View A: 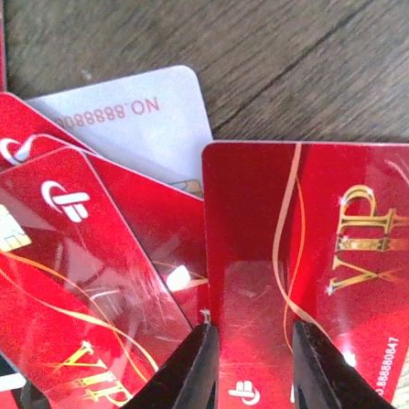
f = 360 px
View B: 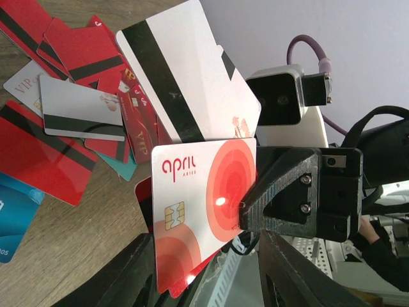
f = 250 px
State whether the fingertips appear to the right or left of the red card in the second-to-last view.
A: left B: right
A

